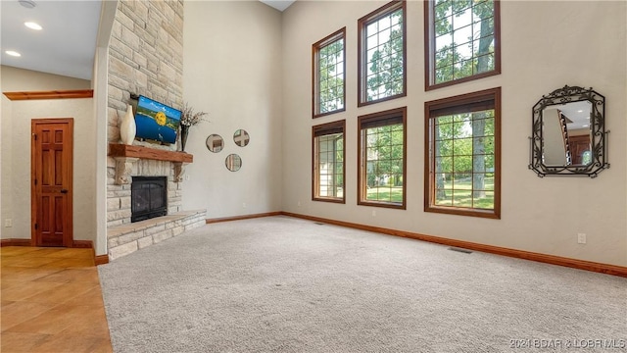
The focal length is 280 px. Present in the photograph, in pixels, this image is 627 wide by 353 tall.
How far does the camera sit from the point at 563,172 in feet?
11.7

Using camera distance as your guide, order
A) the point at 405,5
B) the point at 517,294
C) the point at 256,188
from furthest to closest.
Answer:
the point at 256,188 > the point at 405,5 > the point at 517,294

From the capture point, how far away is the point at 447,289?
2.74m

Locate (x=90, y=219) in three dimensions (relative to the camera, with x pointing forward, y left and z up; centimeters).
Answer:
(463, 371, -71)

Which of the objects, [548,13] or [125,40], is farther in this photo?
[125,40]

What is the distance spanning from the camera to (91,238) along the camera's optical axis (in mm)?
4621

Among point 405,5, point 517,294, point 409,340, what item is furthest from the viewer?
point 405,5

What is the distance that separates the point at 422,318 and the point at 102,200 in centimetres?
401

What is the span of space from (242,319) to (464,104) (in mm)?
4450

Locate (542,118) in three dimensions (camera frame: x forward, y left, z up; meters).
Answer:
(3.71, -3.05, 0.78)

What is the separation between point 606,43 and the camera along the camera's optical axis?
3.27 metres

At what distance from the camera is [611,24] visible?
3250mm

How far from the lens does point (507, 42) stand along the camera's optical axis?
4023 mm

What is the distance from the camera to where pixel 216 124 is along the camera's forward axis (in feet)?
22.2

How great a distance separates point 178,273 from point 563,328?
11.7ft

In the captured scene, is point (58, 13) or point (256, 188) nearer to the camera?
point (58, 13)

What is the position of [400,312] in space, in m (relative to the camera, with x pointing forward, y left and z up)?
(2.27, -0.71, -1.11)

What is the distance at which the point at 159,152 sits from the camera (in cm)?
489

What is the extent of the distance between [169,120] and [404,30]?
4.78m

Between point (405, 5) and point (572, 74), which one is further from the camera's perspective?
point (405, 5)

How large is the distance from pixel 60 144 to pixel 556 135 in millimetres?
7441

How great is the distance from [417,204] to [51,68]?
7.33 m

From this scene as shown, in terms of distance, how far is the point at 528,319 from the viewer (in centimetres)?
217
